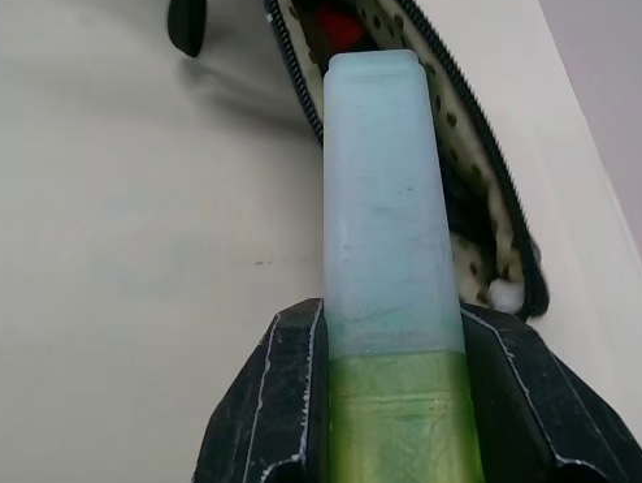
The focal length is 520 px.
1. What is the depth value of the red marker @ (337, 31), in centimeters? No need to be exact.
Roughly 16 centimeters
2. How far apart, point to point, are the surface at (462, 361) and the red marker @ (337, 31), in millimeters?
Roughly 115 millimeters
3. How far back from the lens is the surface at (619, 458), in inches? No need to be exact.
Roughly 2 inches
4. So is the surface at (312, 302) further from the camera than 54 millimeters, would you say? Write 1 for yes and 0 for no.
1
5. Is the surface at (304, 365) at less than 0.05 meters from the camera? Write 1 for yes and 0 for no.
0
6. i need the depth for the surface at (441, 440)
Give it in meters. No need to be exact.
Roughly 0.08 meters
